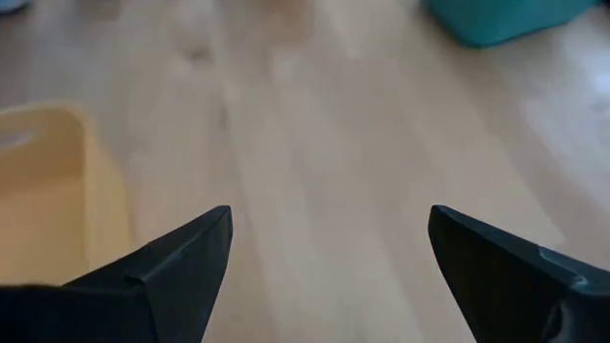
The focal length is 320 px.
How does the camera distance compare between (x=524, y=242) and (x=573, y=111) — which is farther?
(x=573, y=111)

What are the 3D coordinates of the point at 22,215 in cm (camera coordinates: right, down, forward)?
(-22.5, 3.5, 25.0)

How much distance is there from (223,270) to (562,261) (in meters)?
0.09

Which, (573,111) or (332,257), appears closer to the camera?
(332,257)

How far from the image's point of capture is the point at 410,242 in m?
0.24

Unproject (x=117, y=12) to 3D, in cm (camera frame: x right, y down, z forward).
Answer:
(-22.1, -18.9, 37.0)

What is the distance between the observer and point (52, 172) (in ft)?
0.83

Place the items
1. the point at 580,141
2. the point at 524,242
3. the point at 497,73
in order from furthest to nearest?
the point at 497,73 > the point at 580,141 > the point at 524,242

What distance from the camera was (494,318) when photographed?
0.255ft

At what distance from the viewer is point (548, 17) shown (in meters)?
0.33

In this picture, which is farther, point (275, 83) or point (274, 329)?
point (275, 83)

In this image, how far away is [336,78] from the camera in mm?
323

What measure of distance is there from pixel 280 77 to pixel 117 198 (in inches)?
7.34

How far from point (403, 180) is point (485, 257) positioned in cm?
19.4

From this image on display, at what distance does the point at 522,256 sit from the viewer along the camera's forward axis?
68 mm

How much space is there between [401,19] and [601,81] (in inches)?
8.61

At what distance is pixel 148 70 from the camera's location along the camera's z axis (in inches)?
12.84

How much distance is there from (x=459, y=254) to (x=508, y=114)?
0.899 feet

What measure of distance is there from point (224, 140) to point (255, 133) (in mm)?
29

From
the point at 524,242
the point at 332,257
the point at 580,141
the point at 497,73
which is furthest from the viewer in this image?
the point at 497,73

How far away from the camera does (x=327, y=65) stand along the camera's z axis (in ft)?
1.09

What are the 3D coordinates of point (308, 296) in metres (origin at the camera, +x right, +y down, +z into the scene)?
(0.003, 0.090, 0.225)

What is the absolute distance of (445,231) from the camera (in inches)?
3.87
